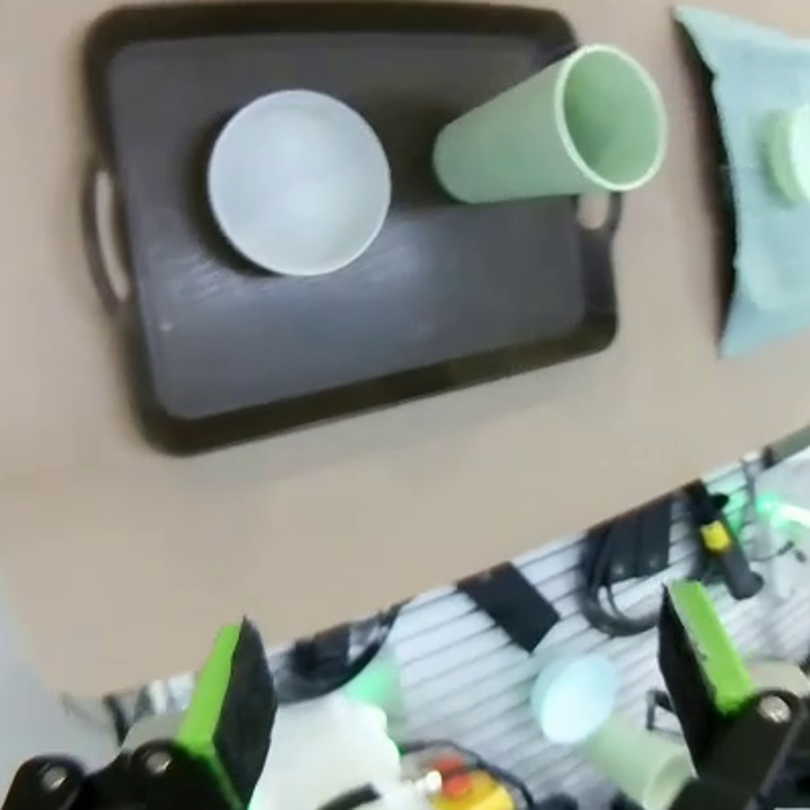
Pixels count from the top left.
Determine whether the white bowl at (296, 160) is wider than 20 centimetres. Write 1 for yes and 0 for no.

0

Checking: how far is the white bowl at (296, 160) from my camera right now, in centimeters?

48 centimetres

